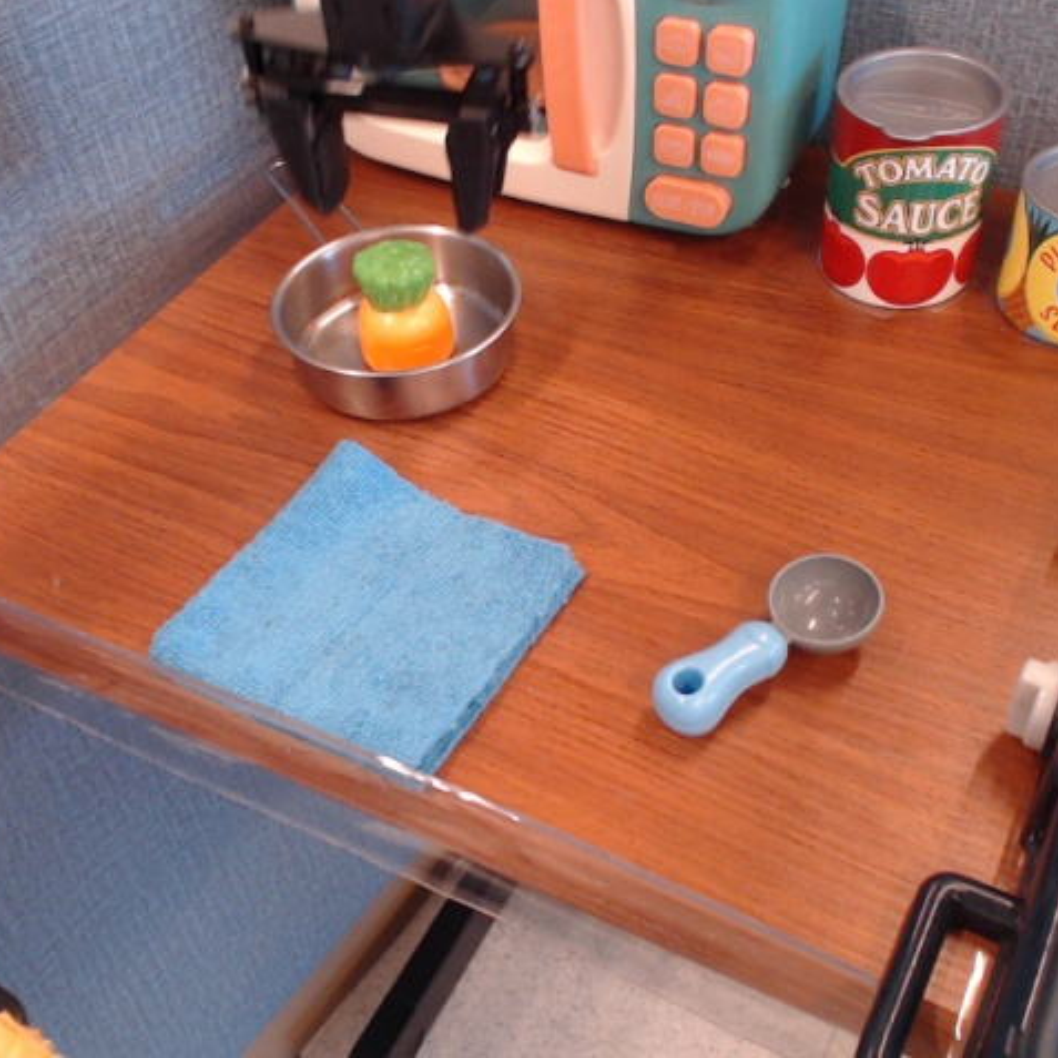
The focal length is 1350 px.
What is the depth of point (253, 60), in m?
0.452
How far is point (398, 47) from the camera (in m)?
0.427
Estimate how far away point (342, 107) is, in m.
0.456
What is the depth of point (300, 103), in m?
0.447
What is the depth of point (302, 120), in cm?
45.2
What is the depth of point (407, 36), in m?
0.424
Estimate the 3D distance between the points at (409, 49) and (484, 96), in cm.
2.8
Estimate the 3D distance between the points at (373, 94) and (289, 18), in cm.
3.6
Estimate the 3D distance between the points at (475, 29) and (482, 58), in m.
0.018
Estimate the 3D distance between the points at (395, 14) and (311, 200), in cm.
8.5
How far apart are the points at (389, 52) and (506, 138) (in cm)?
5.5
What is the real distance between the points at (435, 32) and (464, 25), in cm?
1.0
